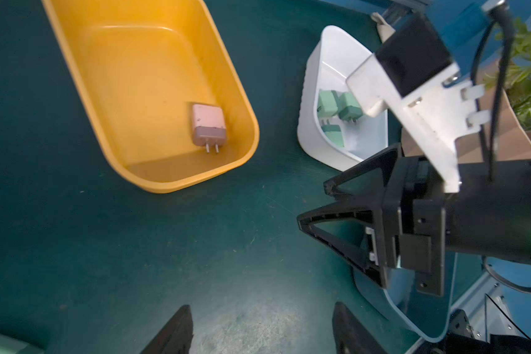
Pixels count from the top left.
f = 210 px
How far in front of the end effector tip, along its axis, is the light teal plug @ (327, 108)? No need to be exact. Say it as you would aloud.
Three hundred thirty-five millimetres
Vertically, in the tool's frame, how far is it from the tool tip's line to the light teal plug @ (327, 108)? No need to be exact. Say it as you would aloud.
Thirty-one millimetres up
